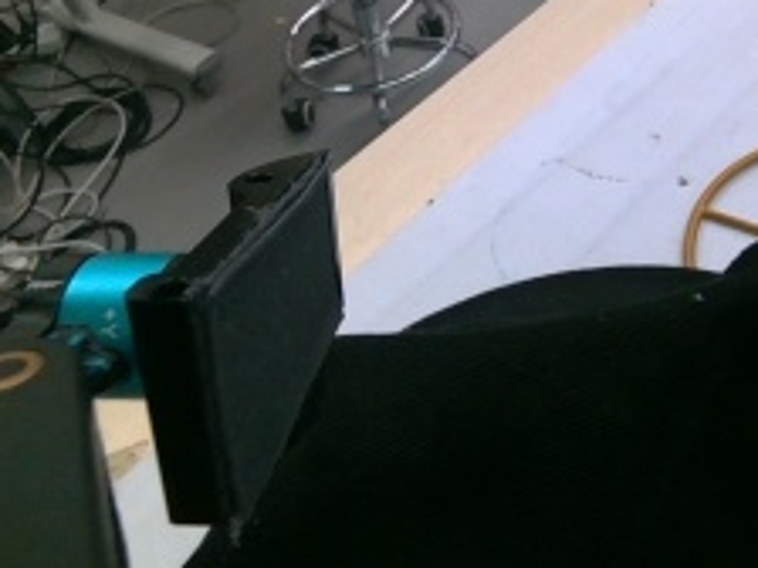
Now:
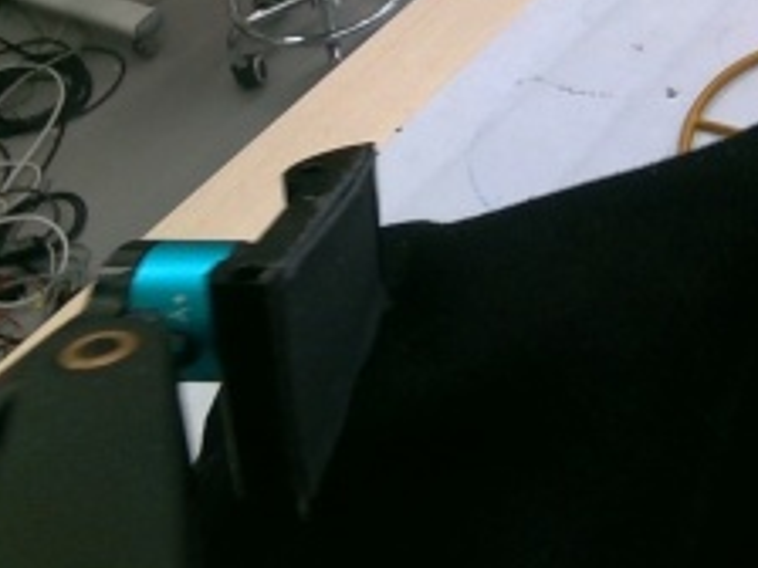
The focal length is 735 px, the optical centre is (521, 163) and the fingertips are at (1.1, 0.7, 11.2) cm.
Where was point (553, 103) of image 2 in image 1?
[572, 185]
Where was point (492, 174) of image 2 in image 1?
[512, 249]
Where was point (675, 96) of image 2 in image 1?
[686, 185]
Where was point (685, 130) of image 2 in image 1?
[692, 219]
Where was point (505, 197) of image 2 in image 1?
[522, 273]
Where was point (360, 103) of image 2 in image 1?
[398, 172]
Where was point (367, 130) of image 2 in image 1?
[402, 198]
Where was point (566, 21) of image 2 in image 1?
[591, 107]
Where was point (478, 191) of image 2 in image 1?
[499, 265]
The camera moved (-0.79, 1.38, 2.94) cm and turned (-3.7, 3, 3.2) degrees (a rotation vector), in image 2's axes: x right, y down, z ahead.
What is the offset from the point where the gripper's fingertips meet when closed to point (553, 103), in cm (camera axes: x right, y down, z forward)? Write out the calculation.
In image 1: (572, 185)
Lens distortion: small
With the camera's turn undone = (572, 185) rotated by (3.7, -3, -3.2) degrees = (533, 136)
Parallax in y = 136 - 103 = 33 px
Pixels from centre = 136 - 163 = -27 px
Depth = (focal length · move down - pixels from centre · move ahead) / parallax = (735 · 1.38 - (-27) · 2.94) / 33 = (1014.3 - (-79.38)) / 33 = 1093.68 / 33 = 33.1 cm
Right of the camera = (x - centre x) · depth / focal length = (553 - 521) · 33.1 / 735 = 1.4 cm
Down from the camera = (y - centre y) · depth / focal length = (103 - 163) · 33.1 / 735 = -2.7 cm
Offset = (right, down, depth) - fingertips = (1.4, -2.7, 33.1) - (1.1, 0.7, 11.2) = (0.3, -3.4, 21.9) cm
Between the fingers? no
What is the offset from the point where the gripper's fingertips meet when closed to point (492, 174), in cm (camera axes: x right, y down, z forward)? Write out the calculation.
In image 1: (512, 249)
Lens distortion: small
With the camera's turn undone = (512, 249) rotated by (3.7, -3, -3.2) degrees = (477, 203)
Parallax in y = 203 - 174 = 29 px
Pixels from centre = 203 - 163 = 40 px
Depth = (focal length · move down - pixels from centre · move ahead) / parallax = (735 · 1.38 - 40 · 2.94) / 29 = (1014.3 - 117.6) / 29 = 896.7 / 29 = 30.9 cm
Right of the camera = (x - centre x) · depth / focal length = (492 - 521) · 30.9 / 735 = -1.2 cm
Down from the camera = (y - centre y) · depth / focal length = (174 - 163) · 30.9 / 735 = 0.5 cm
Offset = (right, down, depth) - fingertips = (-1.2, 0.5, 30.9) - (1.1, 0.7, 11.2) = (-2.3, -0.2, 19.7) cm
Between the fingers? no
